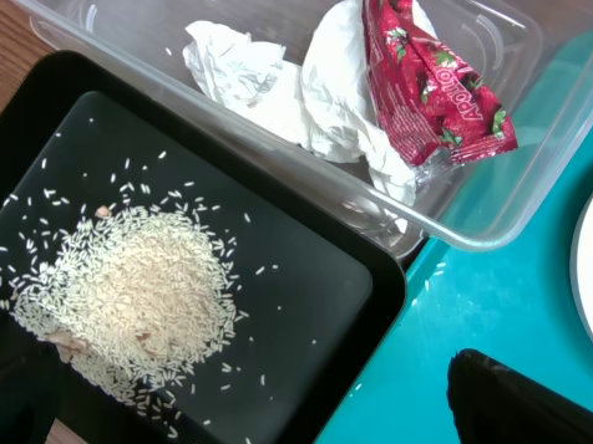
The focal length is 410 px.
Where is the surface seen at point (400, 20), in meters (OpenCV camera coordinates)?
(0.056, -0.109, 0.224)

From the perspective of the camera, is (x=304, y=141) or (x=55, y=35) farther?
(x=55, y=35)

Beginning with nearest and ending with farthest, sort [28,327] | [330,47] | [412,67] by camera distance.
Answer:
[412,67] → [330,47] → [28,327]

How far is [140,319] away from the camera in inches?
10.31

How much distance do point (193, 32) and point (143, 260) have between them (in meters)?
0.147

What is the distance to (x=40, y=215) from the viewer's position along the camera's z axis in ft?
0.882

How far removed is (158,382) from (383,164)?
0.197 meters

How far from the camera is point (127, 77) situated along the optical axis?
0.249m

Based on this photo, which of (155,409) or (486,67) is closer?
(155,409)

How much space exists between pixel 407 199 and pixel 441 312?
89 millimetres

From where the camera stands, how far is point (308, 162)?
0.177 m

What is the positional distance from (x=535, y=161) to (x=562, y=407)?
0.449ft

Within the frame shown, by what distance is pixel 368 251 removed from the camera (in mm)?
248

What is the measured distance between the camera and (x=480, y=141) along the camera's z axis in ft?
0.688

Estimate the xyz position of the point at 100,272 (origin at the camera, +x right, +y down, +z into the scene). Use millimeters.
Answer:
(-134, 35, 265)

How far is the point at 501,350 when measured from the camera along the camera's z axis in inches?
10.49

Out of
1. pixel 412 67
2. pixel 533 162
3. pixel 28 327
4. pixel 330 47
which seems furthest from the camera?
pixel 28 327

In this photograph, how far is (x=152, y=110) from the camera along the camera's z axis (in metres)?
0.267

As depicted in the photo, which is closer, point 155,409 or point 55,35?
point 155,409

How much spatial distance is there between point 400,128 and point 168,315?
0.605ft

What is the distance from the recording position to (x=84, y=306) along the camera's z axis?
0.860ft

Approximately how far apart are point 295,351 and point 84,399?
0.143 m

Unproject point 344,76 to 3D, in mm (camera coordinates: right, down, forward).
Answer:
(27, -86, 241)
